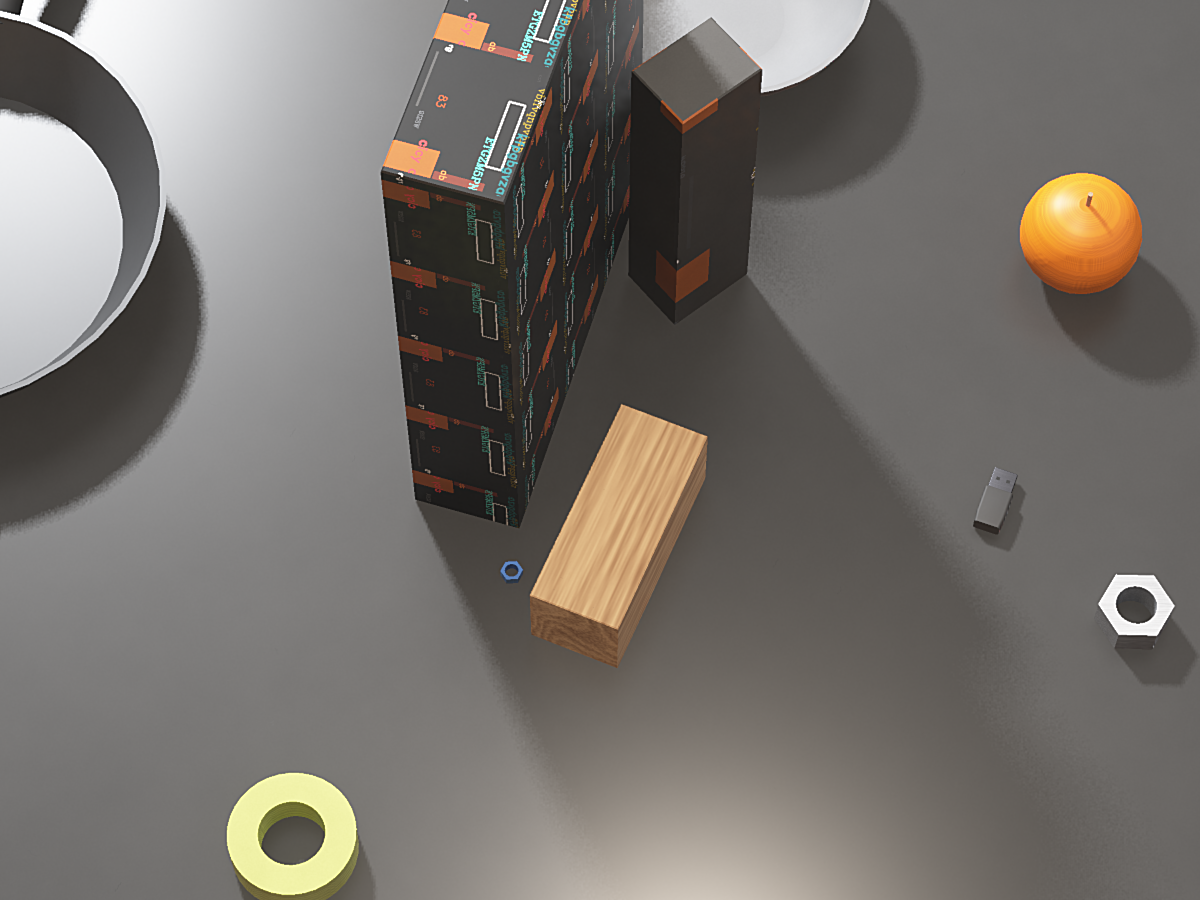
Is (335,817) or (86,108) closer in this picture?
(335,817)

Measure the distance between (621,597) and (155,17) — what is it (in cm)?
44.5

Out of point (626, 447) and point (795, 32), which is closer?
point (626, 447)

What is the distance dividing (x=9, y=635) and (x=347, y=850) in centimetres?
20.9

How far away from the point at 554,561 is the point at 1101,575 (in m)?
0.274

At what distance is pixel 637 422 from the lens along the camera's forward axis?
1.692 metres

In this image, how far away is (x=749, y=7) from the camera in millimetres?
1855

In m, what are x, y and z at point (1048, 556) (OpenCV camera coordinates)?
(0.222, 0.053, 1.710)

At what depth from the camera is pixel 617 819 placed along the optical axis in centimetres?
164.6

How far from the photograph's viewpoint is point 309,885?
1.611 m

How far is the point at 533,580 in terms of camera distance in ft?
5.590

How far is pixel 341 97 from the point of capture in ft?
6.016

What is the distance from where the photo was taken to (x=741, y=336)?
5.798 ft

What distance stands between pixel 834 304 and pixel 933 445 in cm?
9.4

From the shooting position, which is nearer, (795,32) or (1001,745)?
(1001,745)

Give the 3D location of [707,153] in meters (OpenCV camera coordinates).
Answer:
(0.051, -0.141, 1.642)

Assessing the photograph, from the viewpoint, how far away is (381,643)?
168.8 cm
